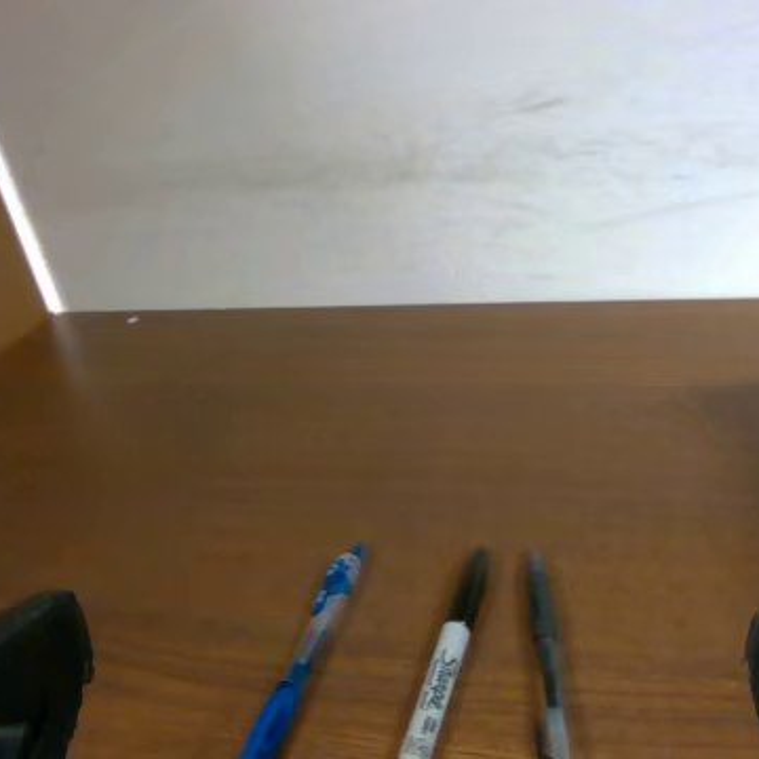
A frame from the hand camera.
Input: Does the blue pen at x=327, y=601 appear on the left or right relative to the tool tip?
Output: Left
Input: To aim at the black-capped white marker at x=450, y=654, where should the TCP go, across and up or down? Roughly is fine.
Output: Right 1 cm and down 15 cm
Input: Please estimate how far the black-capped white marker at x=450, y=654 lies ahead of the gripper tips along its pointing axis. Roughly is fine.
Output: Around 13 cm
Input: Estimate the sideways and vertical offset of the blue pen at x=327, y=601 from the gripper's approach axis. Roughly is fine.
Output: Left 5 cm and down 16 cm
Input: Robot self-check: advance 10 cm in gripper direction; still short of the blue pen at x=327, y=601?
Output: Yes
